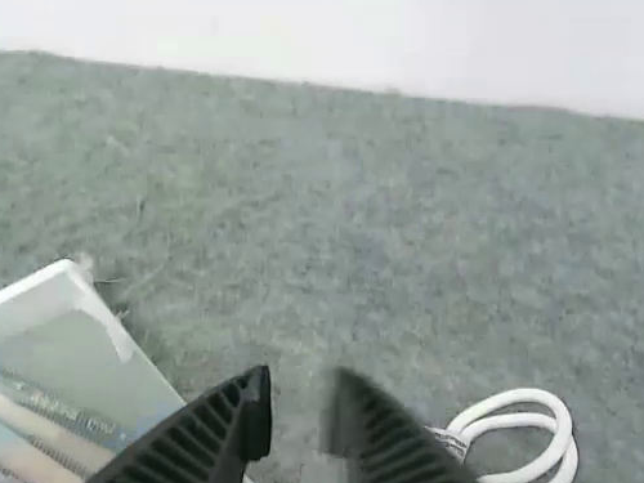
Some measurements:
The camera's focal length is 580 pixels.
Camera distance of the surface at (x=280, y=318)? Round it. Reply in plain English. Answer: From where the picture was taken, the surface at (x=280, y=318) is about 31 cm away.
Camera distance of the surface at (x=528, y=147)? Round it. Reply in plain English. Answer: From where the picture was taken, the surface at (x=528, y=147) is about 44 cm away.
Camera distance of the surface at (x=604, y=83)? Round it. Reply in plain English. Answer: From where the picture was taken, the surface at (x=604, y=83) is about 47 cm away.
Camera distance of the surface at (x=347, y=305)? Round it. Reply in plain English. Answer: From where the picture was taken, the surface at (x=347, y=305) is about 32 cm away.
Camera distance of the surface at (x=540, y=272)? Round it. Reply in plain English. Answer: From where the picture was taken, the surface at (x=540, y=272) is about 35 cm away.
